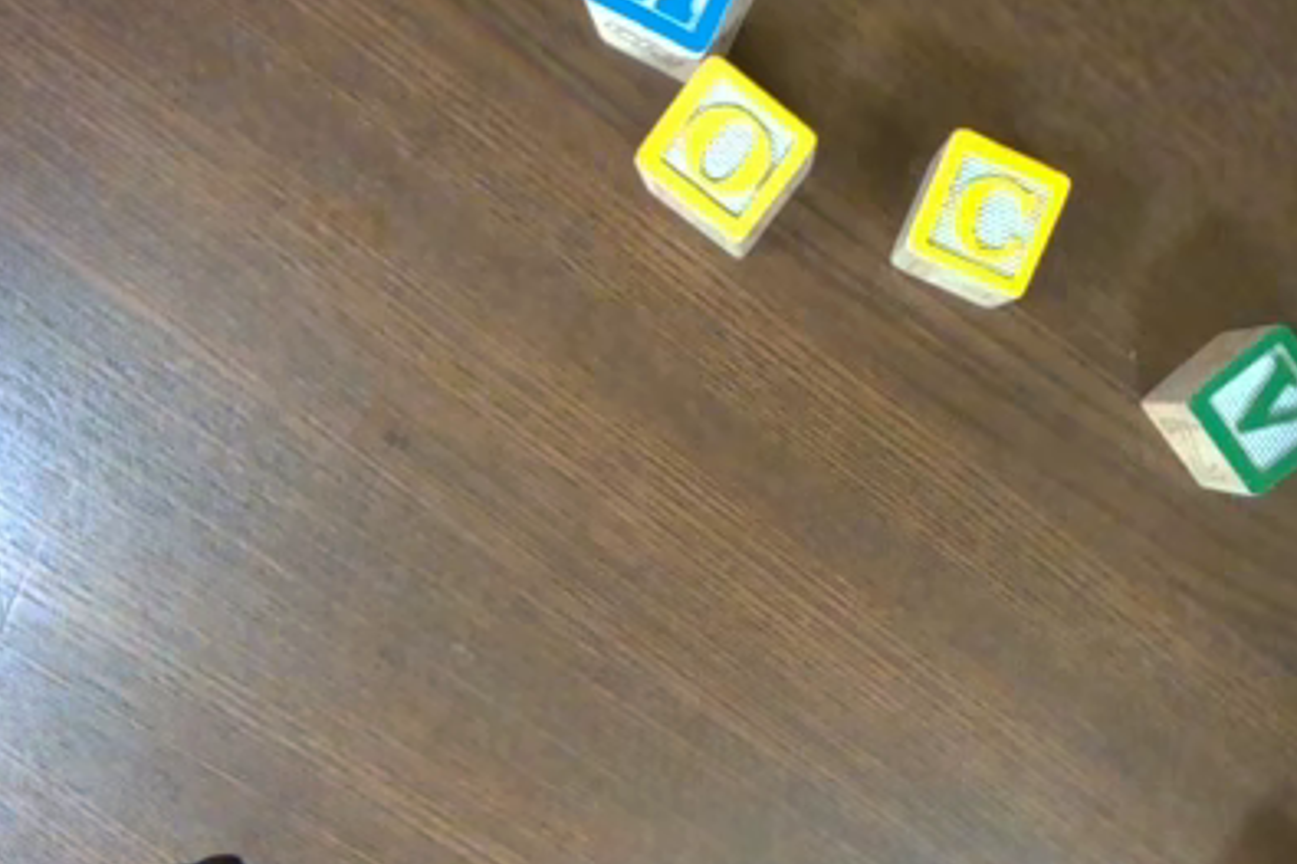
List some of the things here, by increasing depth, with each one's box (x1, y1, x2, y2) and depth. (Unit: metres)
1. yellow letter block: [637, 59, 818, 256]; 0.240 m
2. yellow letter block: [893, 128, 1070, 309]; 0.244 m

